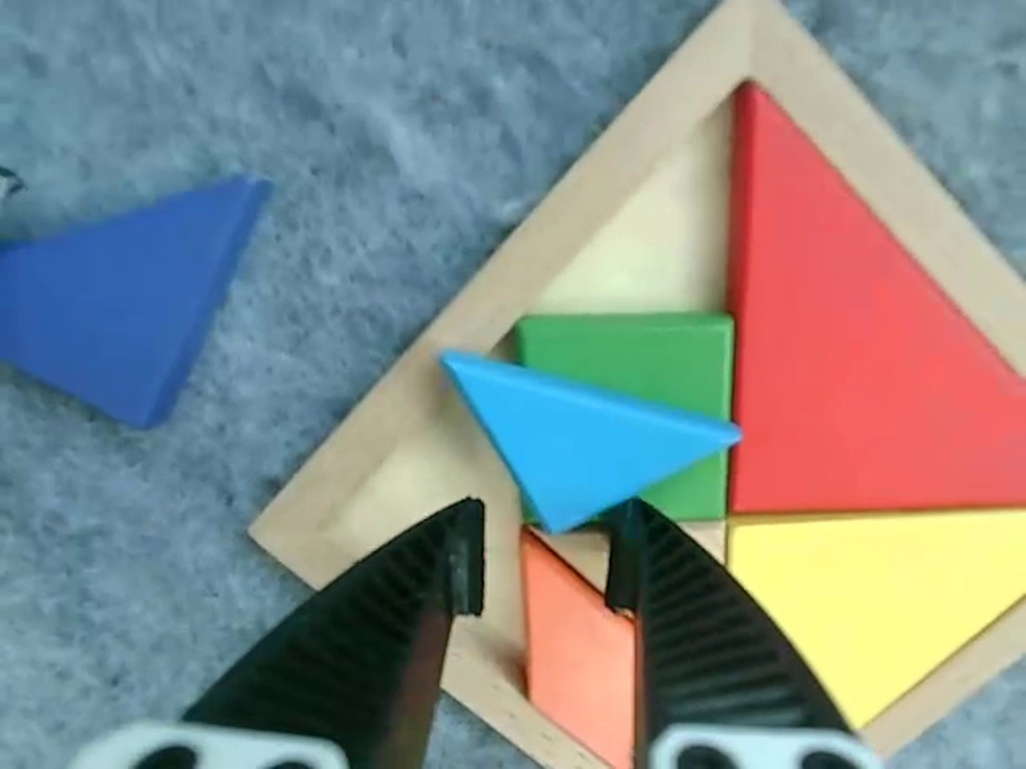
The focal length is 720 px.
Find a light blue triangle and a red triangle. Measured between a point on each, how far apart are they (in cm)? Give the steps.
Light blue triangle: at (582, 447), depth ≈ 11.3 cm
Red triangle: at (877, 404), depth ≈ 11.8 cm
Gap across the image ≈ 4.9 cm
Depth gap = 11.8 - 11.3 = 0.5 cm
Distance = √(gap across the image² + depth gap²) = √(4.9² + 0.5²) = 4.9 cm
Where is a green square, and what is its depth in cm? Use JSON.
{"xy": [670, 359], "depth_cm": 11.5}
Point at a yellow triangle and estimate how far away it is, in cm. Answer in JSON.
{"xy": [877, 596], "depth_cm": 12.7}
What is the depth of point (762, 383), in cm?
11.7
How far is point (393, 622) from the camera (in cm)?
9.4
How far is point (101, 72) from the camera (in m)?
0.11
